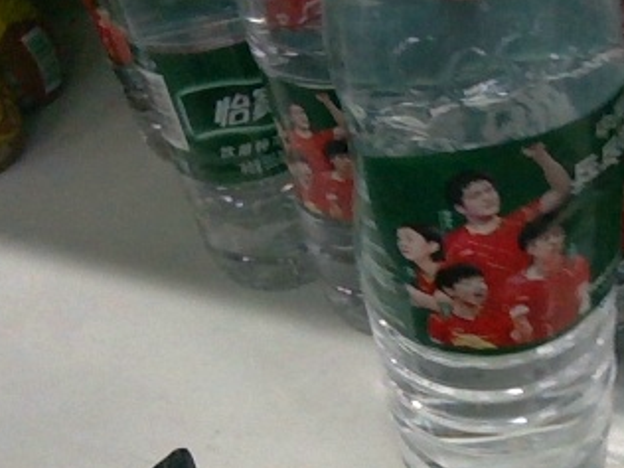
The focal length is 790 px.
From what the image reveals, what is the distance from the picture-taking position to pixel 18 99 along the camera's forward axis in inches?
19.65

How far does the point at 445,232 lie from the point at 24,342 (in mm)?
263

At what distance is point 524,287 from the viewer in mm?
155

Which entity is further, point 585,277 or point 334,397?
point 334,397

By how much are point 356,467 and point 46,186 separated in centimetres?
25.9

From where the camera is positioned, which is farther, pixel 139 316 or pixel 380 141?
pixel 139 316

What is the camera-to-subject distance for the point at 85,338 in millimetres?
355

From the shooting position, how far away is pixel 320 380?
1.003 ft

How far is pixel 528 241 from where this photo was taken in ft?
0.49

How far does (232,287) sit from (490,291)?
0.22m

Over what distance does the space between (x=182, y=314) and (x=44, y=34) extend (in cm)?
23.5

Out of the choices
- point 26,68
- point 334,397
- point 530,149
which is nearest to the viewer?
point 530,149

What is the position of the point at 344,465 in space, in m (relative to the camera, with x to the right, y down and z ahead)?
(0.011, 0.081, 0.273)

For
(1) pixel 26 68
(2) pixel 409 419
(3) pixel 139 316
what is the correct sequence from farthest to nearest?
(1) pixel 26 68 > (3) pixel 139 316 > (2) pixel 409 419

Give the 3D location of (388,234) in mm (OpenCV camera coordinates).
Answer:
(15, 0, 156)

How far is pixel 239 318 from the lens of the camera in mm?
343

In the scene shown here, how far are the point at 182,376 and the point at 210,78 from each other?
0.392ft

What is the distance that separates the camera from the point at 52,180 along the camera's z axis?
1.487 feet

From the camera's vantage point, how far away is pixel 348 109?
0.499 feet

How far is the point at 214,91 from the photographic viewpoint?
0.28 metres

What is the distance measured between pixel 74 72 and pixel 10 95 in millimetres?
81

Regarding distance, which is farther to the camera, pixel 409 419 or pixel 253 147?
pixel 253 147

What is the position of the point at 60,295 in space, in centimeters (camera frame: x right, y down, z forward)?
(-11.2, 2.9, 38.1)
